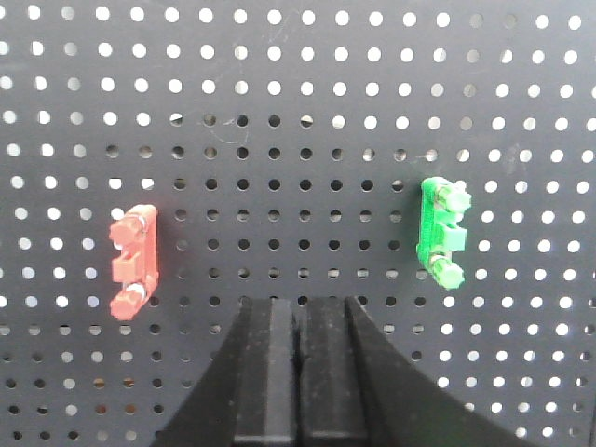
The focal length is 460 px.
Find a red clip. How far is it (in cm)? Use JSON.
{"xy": [133, 264], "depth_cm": 20.5}
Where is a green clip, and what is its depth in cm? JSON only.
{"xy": [442, 234], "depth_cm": 21.0}
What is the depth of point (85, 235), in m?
0.241
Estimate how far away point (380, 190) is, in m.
0.242
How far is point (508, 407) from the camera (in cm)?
26.4
